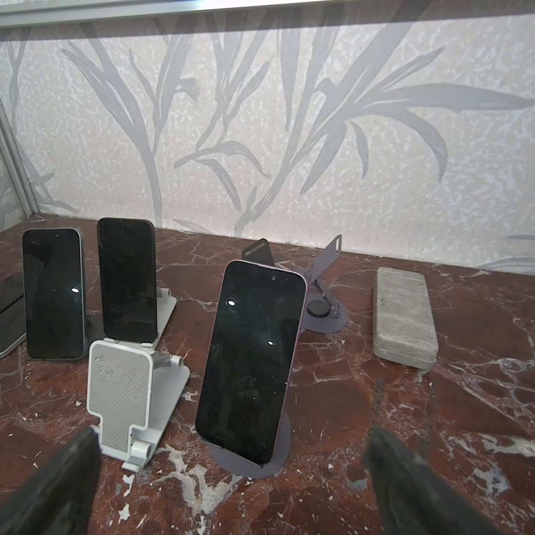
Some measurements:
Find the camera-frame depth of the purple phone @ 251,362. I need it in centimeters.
24.4 centimeters
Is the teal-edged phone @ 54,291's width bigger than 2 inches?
yes
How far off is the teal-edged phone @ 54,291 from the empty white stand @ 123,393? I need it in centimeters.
16.4 centimeters
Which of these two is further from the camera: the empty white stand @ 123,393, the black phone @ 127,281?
the black phone
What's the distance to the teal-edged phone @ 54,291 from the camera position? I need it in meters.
0.357 meters
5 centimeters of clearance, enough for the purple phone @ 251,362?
no
